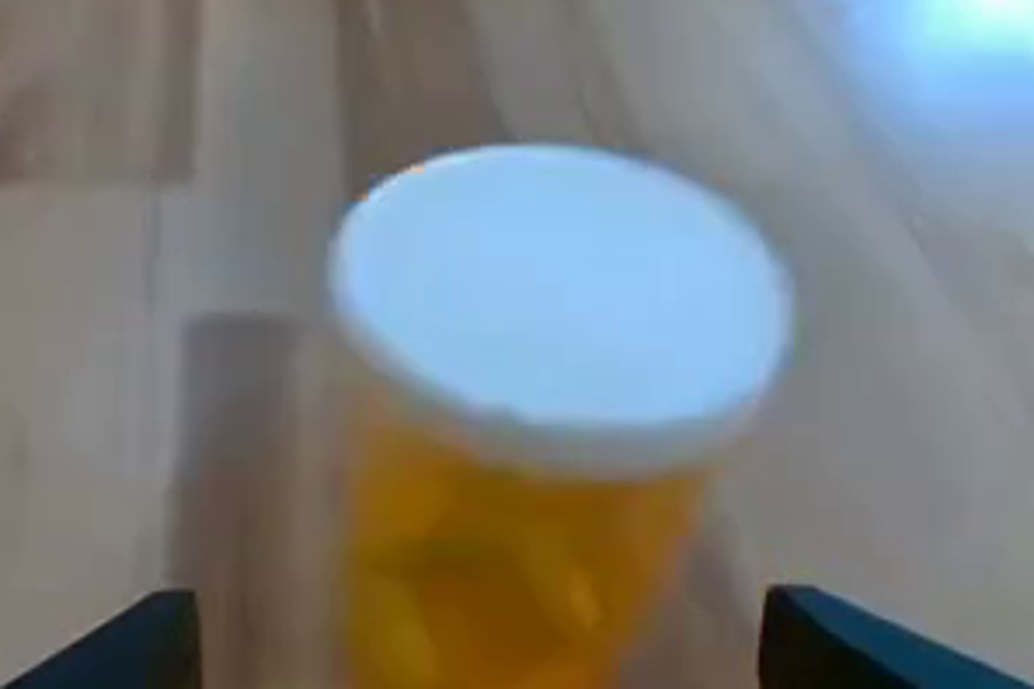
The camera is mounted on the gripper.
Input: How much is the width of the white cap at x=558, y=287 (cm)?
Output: 4.5 cm.
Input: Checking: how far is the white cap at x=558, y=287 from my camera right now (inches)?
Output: 4.5 in.
